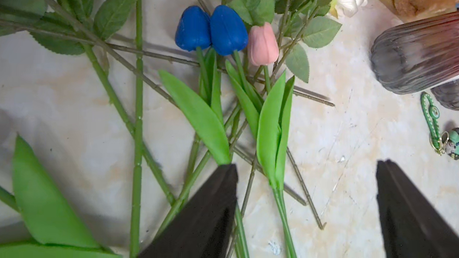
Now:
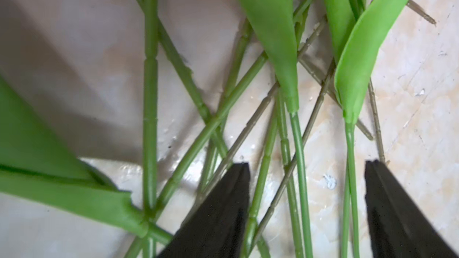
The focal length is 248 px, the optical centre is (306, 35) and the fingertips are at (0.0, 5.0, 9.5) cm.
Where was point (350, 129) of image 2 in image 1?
[278, 194]
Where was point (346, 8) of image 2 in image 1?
[254, 111]
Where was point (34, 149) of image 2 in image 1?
[71, 230]
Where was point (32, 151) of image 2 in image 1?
[70, 231]
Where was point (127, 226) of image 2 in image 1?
out of view
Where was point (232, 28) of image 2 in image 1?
[188, 138]
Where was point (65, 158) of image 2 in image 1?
[86, 234]
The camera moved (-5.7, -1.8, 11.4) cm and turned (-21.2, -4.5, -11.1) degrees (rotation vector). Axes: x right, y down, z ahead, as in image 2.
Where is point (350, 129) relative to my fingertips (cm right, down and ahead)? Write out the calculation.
Match in image 1: (278, 194)
Lens distortion: small
Without the rotation = (278, 194) rotated by (21.2, 4.5, 11.1) degrees = (283, 80)
Shift in x = 283 - 350 = -67 px
Pixels from centre = 283 - 306 = -23 px
Depth = (focal length * move right - pixels from centre * move ahead) / shift = (248 * (-5.7) - (-23) * 11.4) / (-67) = (-1413.6 - (-262.2)) / (-67) = -1151.4 / (-67) = 17.2 cm
Right of the camera ≈ 3.1 cm
Down from the camera ≈ 6.1 cm
Offset = (right, down, depth) - fingertips = (3.1, 6.1, 17.2) - (0.0, 5.0, 9.5) = (3.1, 1.1, 7.7) cm
If I closed now, would that point be between the fingertips? no
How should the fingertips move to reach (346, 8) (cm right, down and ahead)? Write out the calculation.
Match in image 1: (254, 111)
Lens distortion: small
Without the rotation = (254, 111) rotated by (21.2, 4.5, 11.1) degrees = (271, 8)
Shift in x = 271 - 346 = -75 px
Pixels from centre = 271 - 306 = -35 px
Depth = (focal length * move right - pixels from centre * move ahead) / shift = (248 * (-5.7) - (-35) * 11.4) / (-75) = (-1413.6 - (-399)) / (-75) = -1014.6 / (-75) = 13.5 cm
Right of the camera = (x - centre x) * depth / focal length = (346 - 306) * 13.5 / 248 = 2.2 cm
Down from the camera = (y - centre y) * depth / focal length = (8 - 35) * 13.5 / 248 = -1.5 cm
Offset = (right, down, depth) - fingertips = (2.2, -1.5, 13.5) - (0.0, 5.0, 9.5) = (2.2, -6.5, 4.0) cm
If I closed now, would that point be between the fingertips? no
